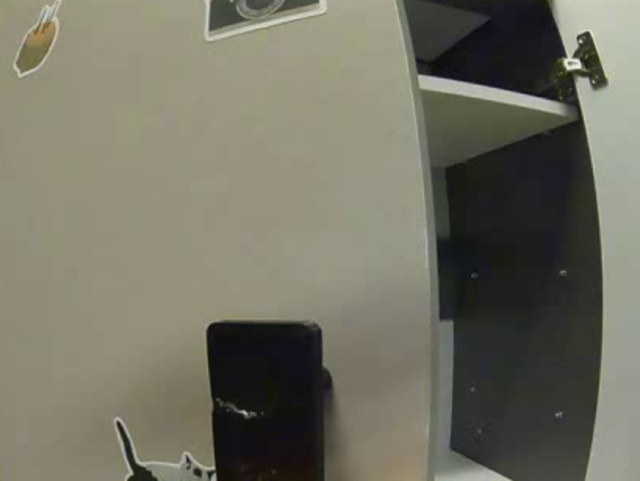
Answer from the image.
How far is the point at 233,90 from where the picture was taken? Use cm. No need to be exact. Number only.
19
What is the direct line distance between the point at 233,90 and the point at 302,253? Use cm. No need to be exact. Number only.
8
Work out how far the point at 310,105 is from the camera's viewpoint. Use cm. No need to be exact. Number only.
18
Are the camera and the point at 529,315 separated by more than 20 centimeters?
yes
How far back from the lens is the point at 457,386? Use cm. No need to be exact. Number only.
62
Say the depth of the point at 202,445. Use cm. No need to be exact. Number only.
18
